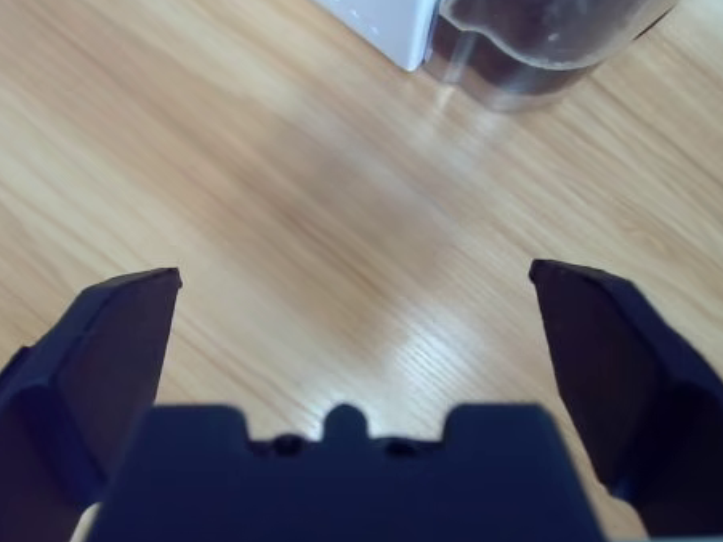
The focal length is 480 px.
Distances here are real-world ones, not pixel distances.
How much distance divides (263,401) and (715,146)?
261 millimetres

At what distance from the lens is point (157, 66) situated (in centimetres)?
24.6

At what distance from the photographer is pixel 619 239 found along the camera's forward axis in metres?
0.244

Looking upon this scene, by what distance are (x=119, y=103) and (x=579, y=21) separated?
8.44 inches

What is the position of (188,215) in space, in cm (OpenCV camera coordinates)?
(-9.0, -2.9, 24.7)

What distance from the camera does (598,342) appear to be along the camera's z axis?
94 mm

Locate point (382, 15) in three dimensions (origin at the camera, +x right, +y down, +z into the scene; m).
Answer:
(0.009, -0.107, 0.205)

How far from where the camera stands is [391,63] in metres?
0.244

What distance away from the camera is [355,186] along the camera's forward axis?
0.806 ft

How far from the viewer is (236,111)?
0.246 metres

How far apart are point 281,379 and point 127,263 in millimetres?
102

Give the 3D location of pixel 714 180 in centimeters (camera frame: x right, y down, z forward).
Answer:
(17.4, -4.4, 24.2)

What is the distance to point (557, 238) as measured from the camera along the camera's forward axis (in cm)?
24.4

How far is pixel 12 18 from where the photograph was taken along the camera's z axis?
0.246 meters

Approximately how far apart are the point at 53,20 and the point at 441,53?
20.0 centimetres

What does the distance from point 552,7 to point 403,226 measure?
0.117m

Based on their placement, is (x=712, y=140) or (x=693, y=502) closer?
(x=693, y=502)

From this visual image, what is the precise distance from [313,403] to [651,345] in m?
0.194

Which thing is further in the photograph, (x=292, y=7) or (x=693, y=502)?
(x=292, y=7)

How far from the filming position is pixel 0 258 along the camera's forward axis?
9.80 inches
